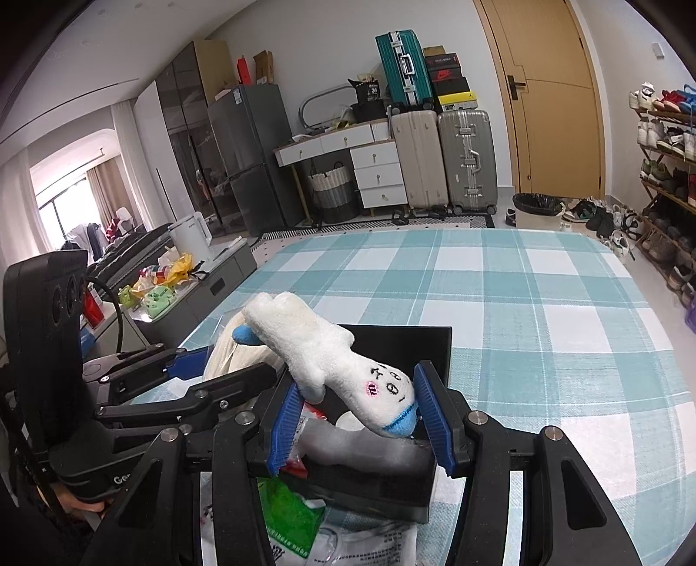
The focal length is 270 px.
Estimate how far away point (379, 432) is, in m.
0.099
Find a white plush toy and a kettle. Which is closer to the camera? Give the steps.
White plush toy: pixel (320, 358), depth ≈ 10.2 cm
Kettle: pixel (192, 236), depth ≈ 95.0 cm
Compare the depths: 10.2 < 95.0
Answer: white plush toy
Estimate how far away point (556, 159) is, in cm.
152.3
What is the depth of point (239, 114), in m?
1.670
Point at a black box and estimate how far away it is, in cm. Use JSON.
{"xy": [399, 346], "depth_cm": 19.4}
